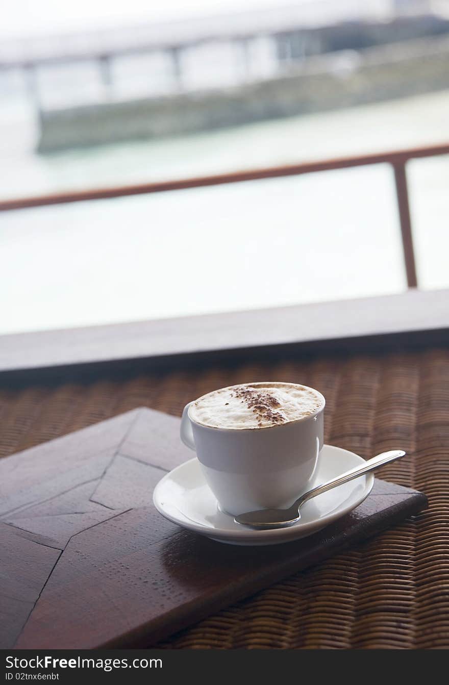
- the white coffee cup depth estimate: 29.2 inches.
- closer to camera (the white saucer vs the spot at [99, 455]): The white saucer.
- the white saucer at [221, 527] / the white coffee cup at [257, 460] distance: 2.1 inches.
- the spoon handle at [351, 474] depth from viewpoint: 30.1 inches.
- 3D dist the spoon handle at [351, 474] to the coffee drink at [255, 405]: 3.2 inches.
